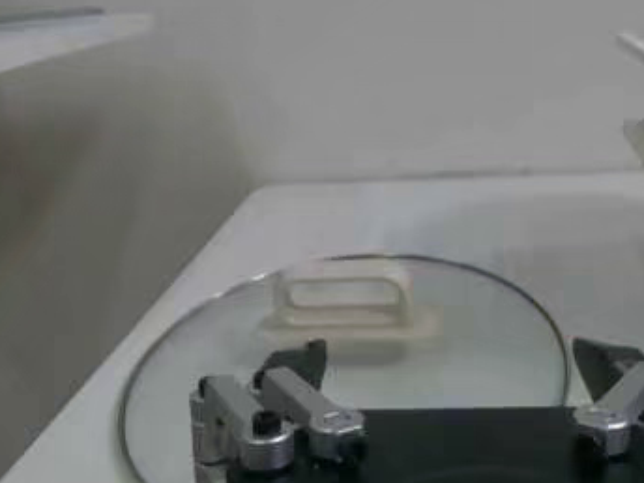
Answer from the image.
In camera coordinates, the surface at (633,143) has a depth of 35.8 cm.
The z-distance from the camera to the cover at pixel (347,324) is 39.1 cm.
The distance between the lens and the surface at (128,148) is 78.7 cm.
